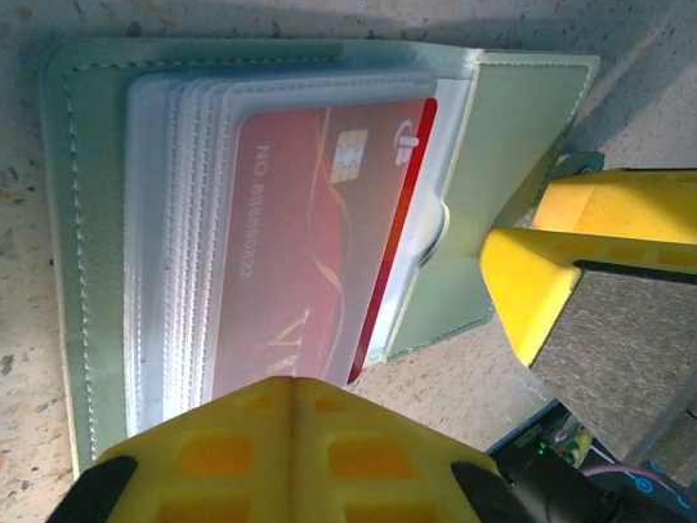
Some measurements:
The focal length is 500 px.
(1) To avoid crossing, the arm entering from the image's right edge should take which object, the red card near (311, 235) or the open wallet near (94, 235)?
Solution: the red card
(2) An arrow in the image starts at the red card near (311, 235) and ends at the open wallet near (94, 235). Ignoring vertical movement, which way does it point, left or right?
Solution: left
